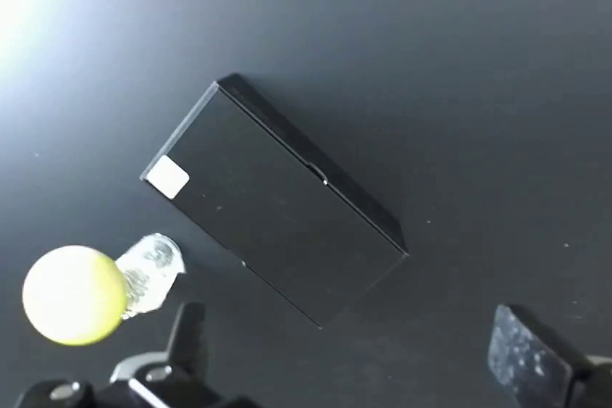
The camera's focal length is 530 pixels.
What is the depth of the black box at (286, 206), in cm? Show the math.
Physical span ≈ 20.0 cm
Endpoints: (183, 120), (377, 282)
Span in pixels = √((377 − 183)² + (282 − 120)²) = 253 px
Distance = focal length × physical span ÷ span in pixels = 530 × 20.0 ÷ 253 = 41.9 cm
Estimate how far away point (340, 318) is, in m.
0.542
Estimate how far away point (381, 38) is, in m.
0.428
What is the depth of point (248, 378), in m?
0.593
